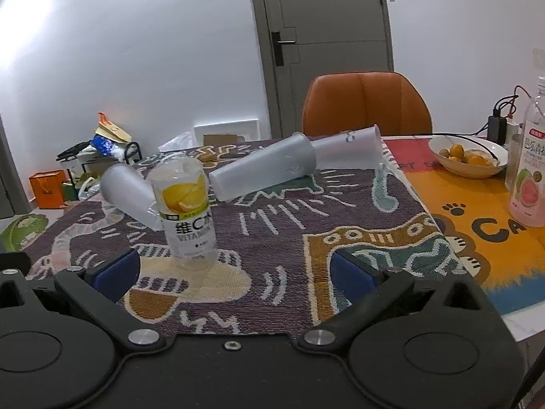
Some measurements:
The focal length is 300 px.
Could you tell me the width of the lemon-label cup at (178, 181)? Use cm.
5.7cm wide.
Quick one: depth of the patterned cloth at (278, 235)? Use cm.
Roughly 40.2cm from the viewpoint.
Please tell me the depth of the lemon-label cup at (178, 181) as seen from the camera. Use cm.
It's about 31.2cm away.
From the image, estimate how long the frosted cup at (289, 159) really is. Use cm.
Roughly 19.1cm at its longest.
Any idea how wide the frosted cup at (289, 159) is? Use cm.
Around 6.7cm, I'd say.
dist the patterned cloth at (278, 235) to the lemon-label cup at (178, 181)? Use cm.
16.7cm
